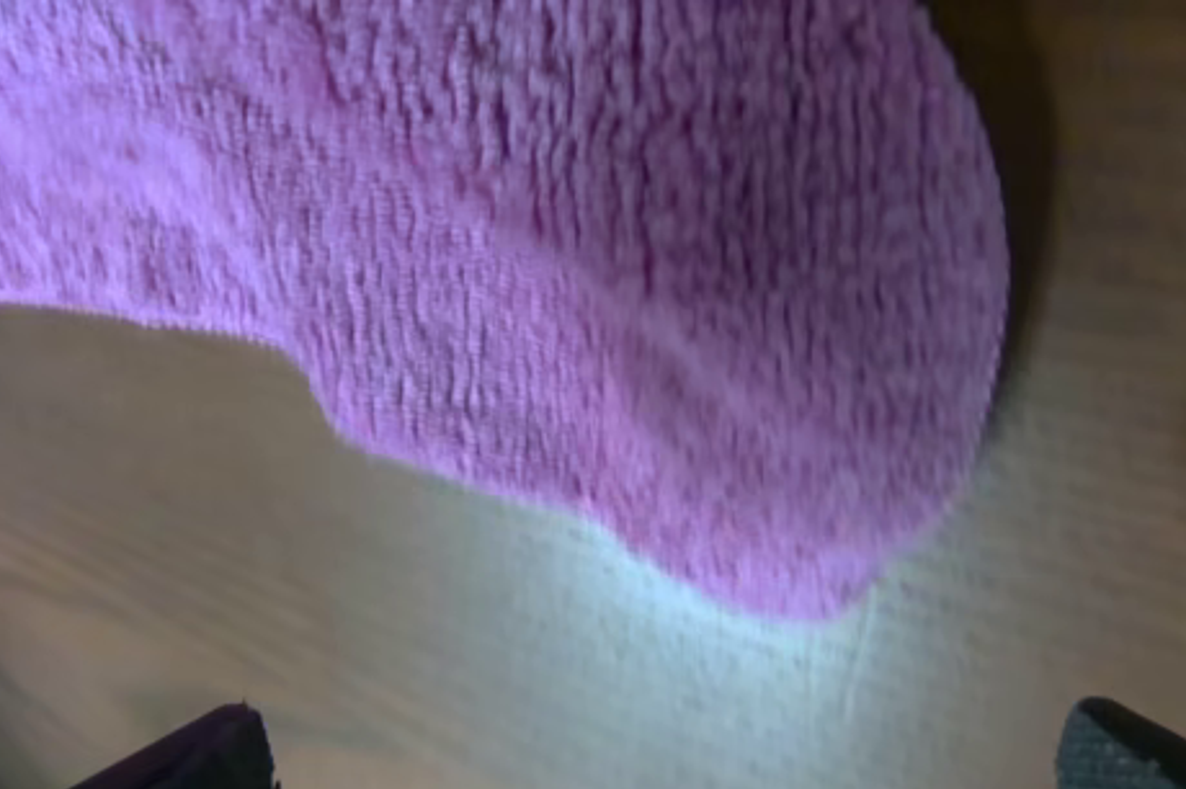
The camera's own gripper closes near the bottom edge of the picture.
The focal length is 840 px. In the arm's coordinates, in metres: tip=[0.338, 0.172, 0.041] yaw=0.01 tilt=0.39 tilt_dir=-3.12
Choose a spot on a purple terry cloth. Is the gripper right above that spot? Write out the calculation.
Purple terry cloth: at (599, 228)
Going straight down, the gripper lands at: (756, 581)
Error right in the picture: about -0.021 m
Error up in the picture: about 0.053 m
Picture right, in the arm's axes = (cos(yaw), sin(yaw)) = (cos(0.01), sin(0.01)) = (1.000, 0.010)
Picture up, in the arm's axes = (-sin(yaw), cos(yaw)) = (-0.010, 1.000)
Move = error right * picture right + error up * picture up = -0.021 * (1.000, 0.010) + 0.053 * (-0.010, 1.000) = (-0.022, 0.053) m
Goal = tip + move = (0.338, 0.172) + (-0.022, 0.053) = (0.316, 0.225) m
Length of the move = sqrt((-0.022)^2 + 0.053^2) = 0.057 m
Lined up (within 0.02 m)? 0.057 >= 0.02, so no
